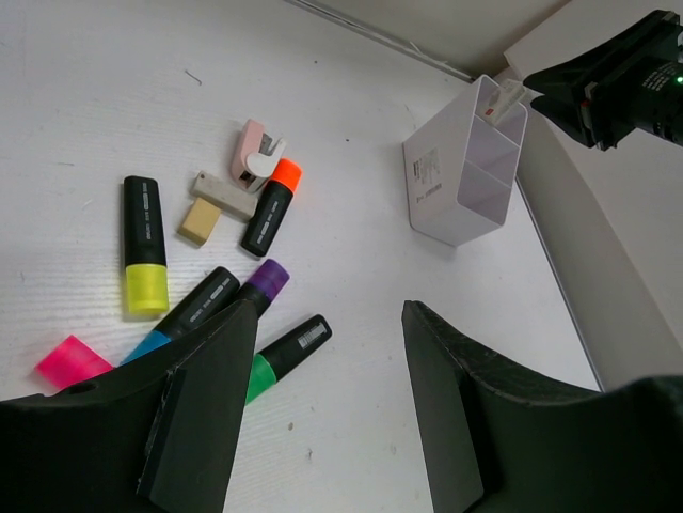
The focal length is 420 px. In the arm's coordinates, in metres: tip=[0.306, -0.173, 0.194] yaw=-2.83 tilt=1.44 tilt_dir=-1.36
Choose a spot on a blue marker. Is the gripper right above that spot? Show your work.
Blue marker: pixel (197, 305)
Spot straight below the gripper: (172, 396)
Gap right in the picture ≈ 0.003 m
Gap up in the picture ≈ 0.063 m
Picture right, in the arm's axes = (cos(yaw), sin(yaw)) = (cos(-2.83), sin(-2.83)) = (-0.952, -0.307)
Picture up, in the arm's axes = (-sin(yaw), cos(yaw)) = (0.307, -0.952)
Move = gap right × picture right + gap up × picture up = 0.003 × (-0.952, -0.307) + 0.063 × (0.307, -0.952) = (0.016, -0.061) m
New position = tip + move = (0.306, -0.173) + (0.016, -0.061) = (0.322, -0.234) m
Distance to move = √(0.016² + (-0.061)²) = 0.063 m
Lined up (within 0.02 m)? 0.063 ≥ 0.02, so no
